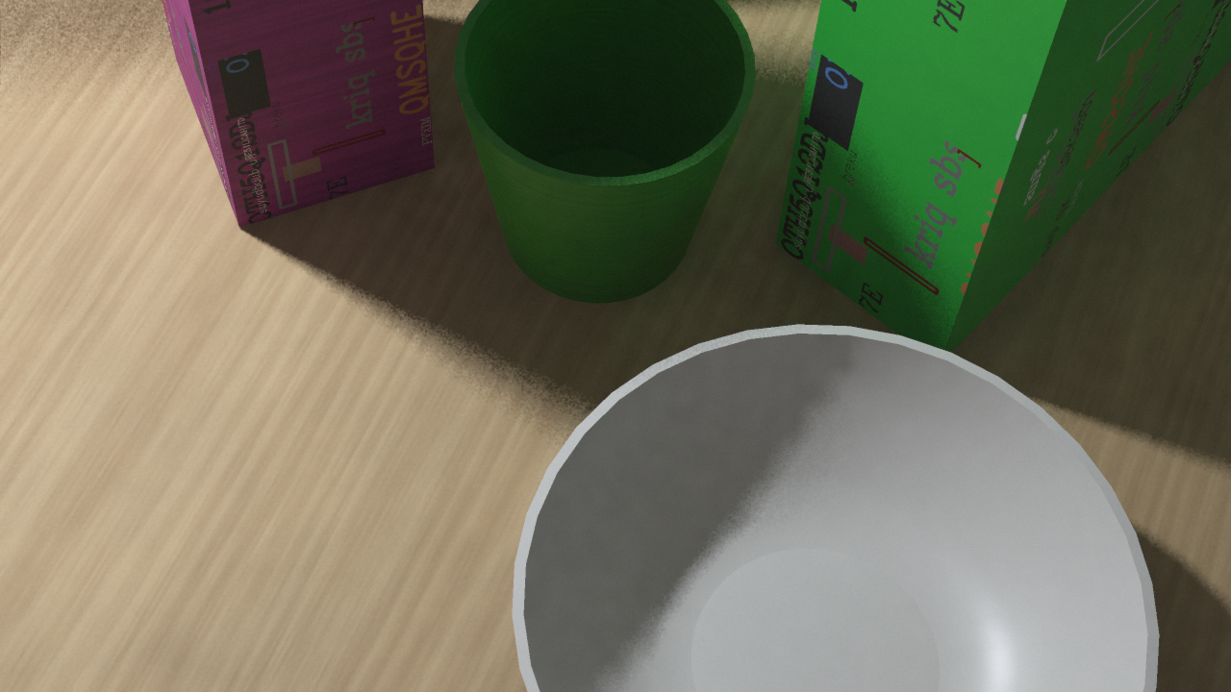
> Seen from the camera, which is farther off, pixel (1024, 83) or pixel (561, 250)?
Comparing pixel (561, 250) and pixel (1024, 83), the more distant object is pixel (561, 250).
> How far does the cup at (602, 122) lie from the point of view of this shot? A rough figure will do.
The cup at (602, 122) appears at a camera distance of 0.63 metres.
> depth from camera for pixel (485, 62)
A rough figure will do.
Pixel (485, 62) lies at roughly 0.58 metres from the camera.
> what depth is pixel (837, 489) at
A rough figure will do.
From where the picture was taken, pixel (837, 489) is about 0.57 metres away.
